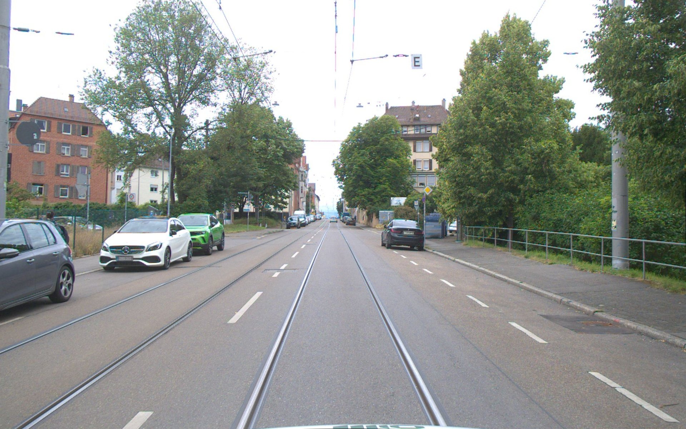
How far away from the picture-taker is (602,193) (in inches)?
812

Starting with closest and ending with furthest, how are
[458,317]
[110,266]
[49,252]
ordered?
1. [458,317]
2. [49,252]
3. [110,266]

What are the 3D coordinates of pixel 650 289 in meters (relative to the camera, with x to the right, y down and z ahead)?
(6.27, 1.54, 11.97)

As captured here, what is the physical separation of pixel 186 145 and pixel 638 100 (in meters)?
50.7

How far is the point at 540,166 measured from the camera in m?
24.1

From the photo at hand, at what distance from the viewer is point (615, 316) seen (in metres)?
9.44

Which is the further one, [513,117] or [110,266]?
[513,117]

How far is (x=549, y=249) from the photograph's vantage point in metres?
22.6

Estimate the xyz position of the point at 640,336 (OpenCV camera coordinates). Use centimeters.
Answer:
(413, 169, 818)

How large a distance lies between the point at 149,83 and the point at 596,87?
138ft

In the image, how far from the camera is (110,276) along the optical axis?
14877 millimetres

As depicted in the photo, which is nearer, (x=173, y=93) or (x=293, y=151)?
(x=173, y=93)

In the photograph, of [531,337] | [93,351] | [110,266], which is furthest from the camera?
[110,266]

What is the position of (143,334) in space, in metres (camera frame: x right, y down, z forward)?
(-2.66, 1.53, 7.48)

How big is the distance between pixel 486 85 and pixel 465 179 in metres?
4.17

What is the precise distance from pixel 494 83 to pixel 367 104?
43.1 feet

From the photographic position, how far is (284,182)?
7702 centimetres

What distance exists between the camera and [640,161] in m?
11.4

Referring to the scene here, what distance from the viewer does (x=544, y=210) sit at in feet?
76.0

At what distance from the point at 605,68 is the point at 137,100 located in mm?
42741

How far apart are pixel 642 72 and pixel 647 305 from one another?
3.93m

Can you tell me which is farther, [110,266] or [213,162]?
[213,162]

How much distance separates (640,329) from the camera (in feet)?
28.2
